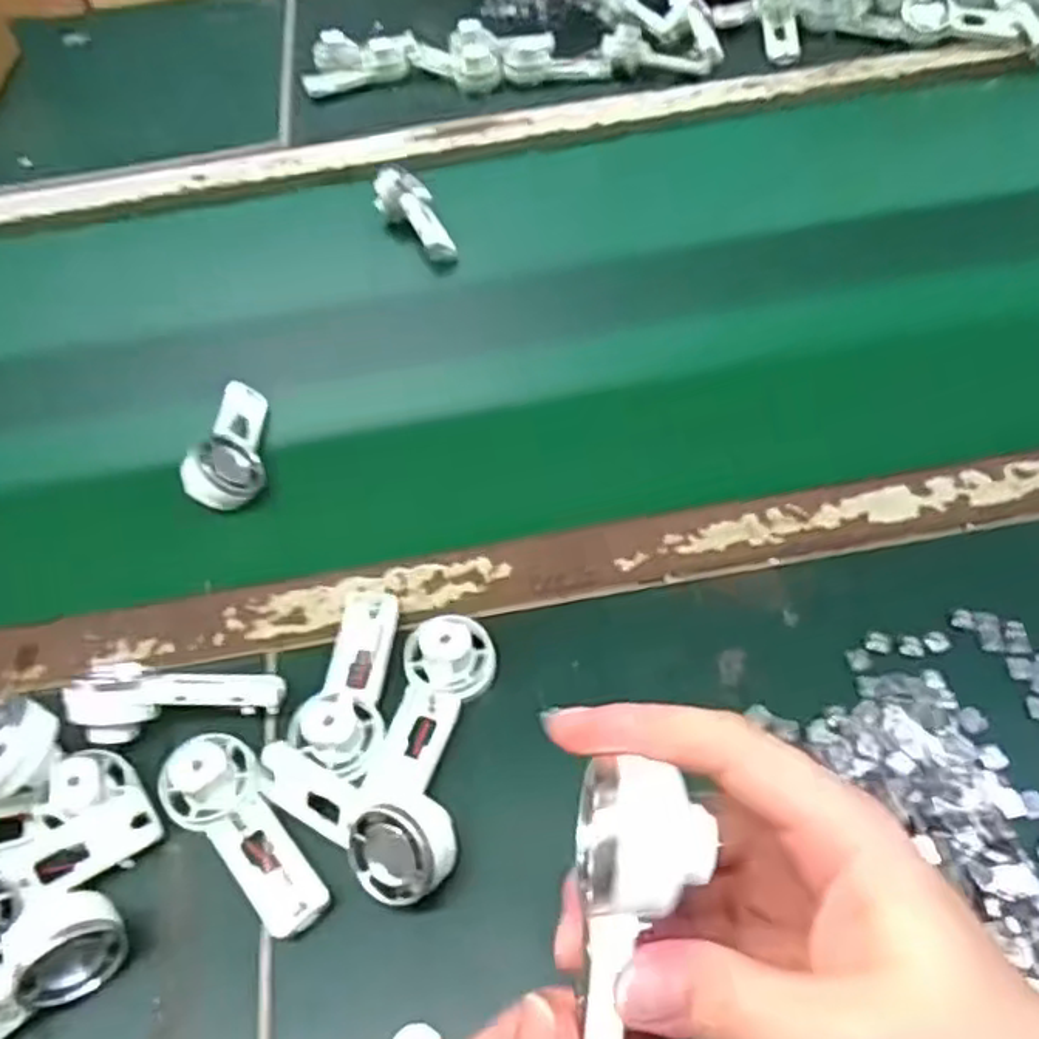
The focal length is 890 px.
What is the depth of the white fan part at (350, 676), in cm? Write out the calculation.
Edges: (396, 598), (317, 763)
Physical size ≈ 8.3 cm
Size in pixels = sqrt((396 - 317)^2 + (763 - 598)^2) = 183 px
Depth = focal length * physical size / size in pixels = 890 * 8.3 / 183 = 40.4 cm
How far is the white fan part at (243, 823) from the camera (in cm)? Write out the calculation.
Edges: (186, 740), (294, 938)
Physical size ≈ 9.3 cm
Size in pixels = sqrt((294 - 186)^2 + (938 - 740)^2) = 226 px
Depth = focal length * physical size / size in pixels = 890 * 9.3 / 226 = 36.6 cm
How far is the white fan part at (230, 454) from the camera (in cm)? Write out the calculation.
Edges: (231, 380), (231, 512)
Physical size ≈ 7.6 cm
Size in pixels = 512 - 380 = 132 px
Depth = focal length * physical size / size in pixels = 890 * 7.6 / 132 = 51.2 cm
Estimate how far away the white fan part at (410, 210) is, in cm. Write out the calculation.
Edges: (380, 170), (452, 265)
Physical size ≈ 8.7 cm
Size in pixels = sqrt((452 - 380)^2 + (265 - 170)^2) = 119 px
Depth = focal length * physical size / size in pixels = 890 * 8.7 / 119 = 65.1 cm
